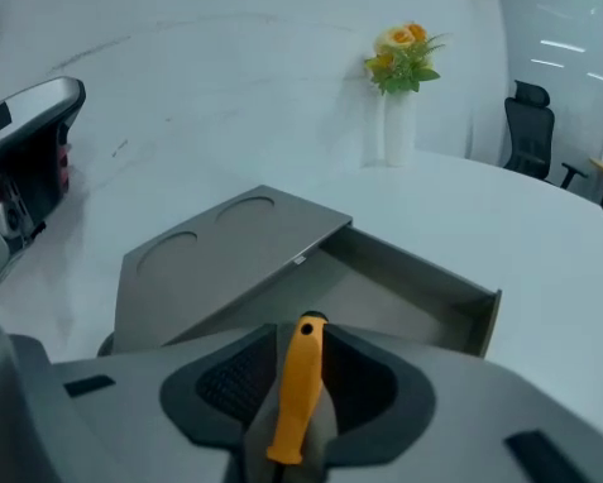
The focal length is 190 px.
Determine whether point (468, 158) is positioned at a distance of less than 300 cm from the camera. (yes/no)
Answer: Yes.
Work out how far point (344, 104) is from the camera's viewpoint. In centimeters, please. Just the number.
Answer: 33.3
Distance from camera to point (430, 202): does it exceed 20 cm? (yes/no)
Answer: Yes.
